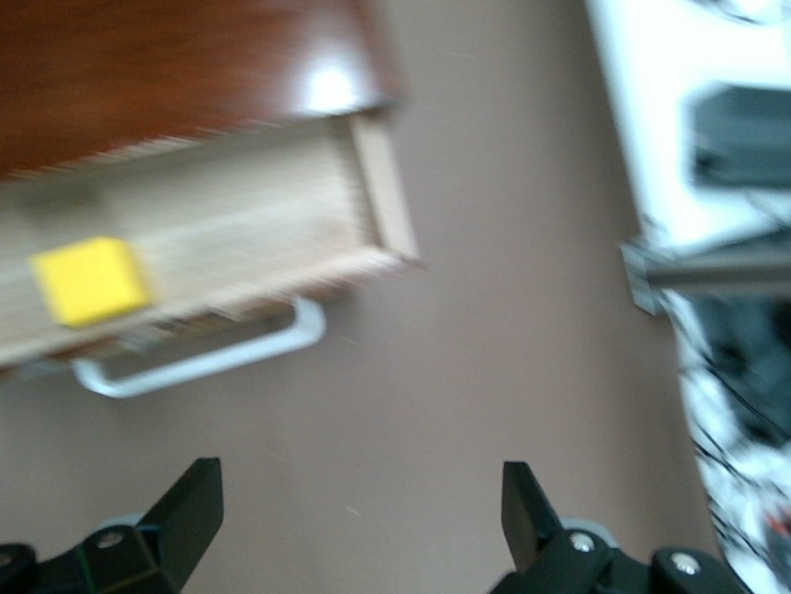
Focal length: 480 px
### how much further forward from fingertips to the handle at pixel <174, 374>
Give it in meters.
0.313 meters.

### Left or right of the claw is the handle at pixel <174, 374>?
Left.

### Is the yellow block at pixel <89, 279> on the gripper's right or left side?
Left.

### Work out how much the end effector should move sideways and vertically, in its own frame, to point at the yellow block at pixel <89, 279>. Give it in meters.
Left by 0.194 meters; up by 0.055 meters.

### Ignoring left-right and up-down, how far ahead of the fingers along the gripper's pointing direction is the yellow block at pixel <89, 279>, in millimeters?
161 millimeters.

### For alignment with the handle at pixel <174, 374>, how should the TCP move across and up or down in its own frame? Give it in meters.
Left by 0.211 meters; down by 0.052 meters.

